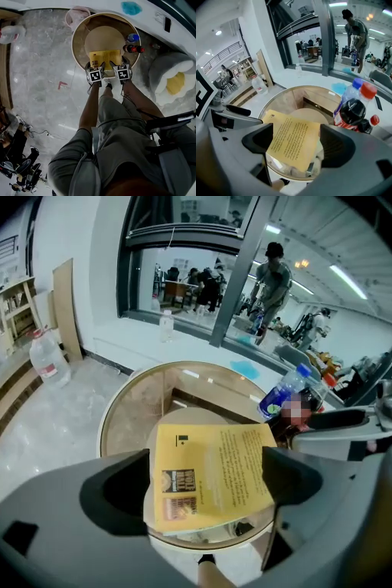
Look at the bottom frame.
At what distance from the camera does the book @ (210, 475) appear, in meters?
0.152 meters

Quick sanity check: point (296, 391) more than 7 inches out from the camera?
yes

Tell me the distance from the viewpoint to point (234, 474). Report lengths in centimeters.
15.4 centimeters

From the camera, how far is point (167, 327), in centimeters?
58.2 centimeters

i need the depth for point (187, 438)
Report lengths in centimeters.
19.2 centimeters

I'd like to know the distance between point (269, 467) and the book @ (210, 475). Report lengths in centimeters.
10.3 centimeters

